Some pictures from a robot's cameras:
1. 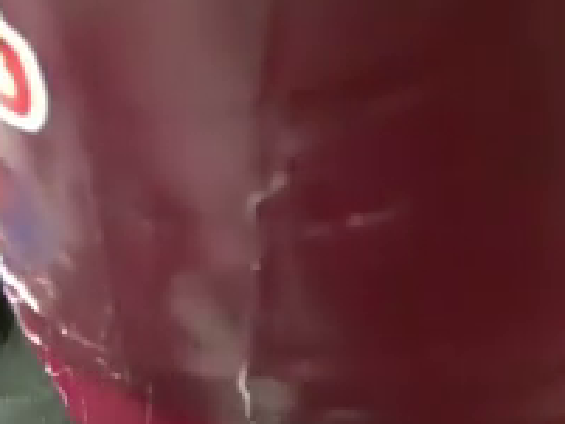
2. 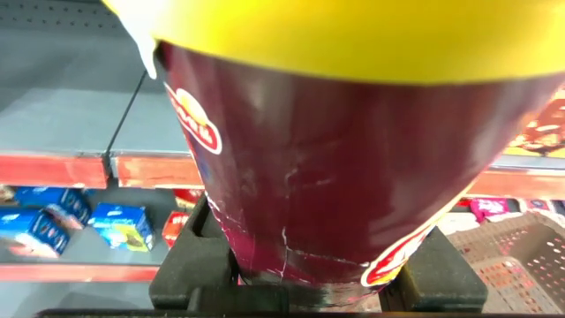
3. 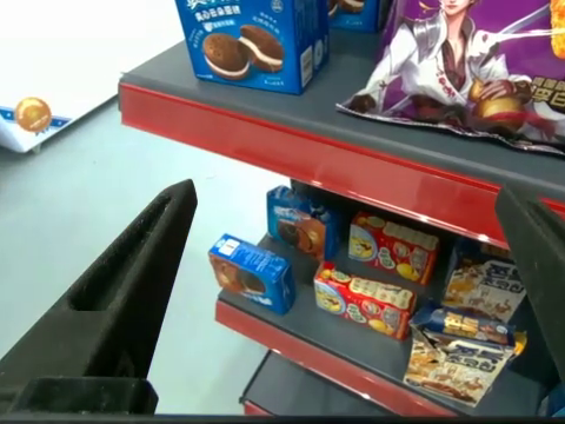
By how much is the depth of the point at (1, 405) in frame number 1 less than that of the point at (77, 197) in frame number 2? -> 58.5 cm.
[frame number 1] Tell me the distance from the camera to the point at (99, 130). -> 4.9 cm.
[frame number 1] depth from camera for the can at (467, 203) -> 4.8 cm.
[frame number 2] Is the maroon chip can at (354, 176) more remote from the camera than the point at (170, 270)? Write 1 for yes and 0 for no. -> 0
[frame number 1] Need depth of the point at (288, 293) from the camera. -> 5.4 cm.
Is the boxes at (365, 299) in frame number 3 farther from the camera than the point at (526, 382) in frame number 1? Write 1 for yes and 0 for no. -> 1
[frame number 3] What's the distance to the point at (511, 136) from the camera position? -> 26.2 cm.
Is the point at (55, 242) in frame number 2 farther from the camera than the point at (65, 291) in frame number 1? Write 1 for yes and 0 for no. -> 1
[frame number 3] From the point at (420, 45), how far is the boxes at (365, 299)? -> 37.2 cm.
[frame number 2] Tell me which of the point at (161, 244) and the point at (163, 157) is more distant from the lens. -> The point at (161, 244).
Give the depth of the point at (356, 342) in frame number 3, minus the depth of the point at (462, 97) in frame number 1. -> 52.6 cm.
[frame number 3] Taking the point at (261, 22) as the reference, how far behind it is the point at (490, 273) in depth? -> 19.3 cm.
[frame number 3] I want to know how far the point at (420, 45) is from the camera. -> 26.1 cm.
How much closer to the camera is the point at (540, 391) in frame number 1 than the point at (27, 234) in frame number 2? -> 52.6 cm.
